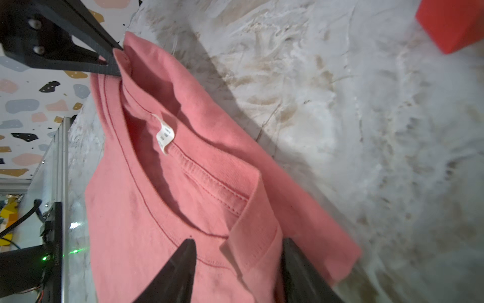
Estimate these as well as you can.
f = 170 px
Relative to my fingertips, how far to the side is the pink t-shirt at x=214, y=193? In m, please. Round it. 0.02 meters to the left
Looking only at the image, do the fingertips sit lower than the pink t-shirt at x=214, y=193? yes
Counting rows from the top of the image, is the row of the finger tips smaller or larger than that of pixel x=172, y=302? smaller
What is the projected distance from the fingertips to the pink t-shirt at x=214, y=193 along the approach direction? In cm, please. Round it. 4 centimeters
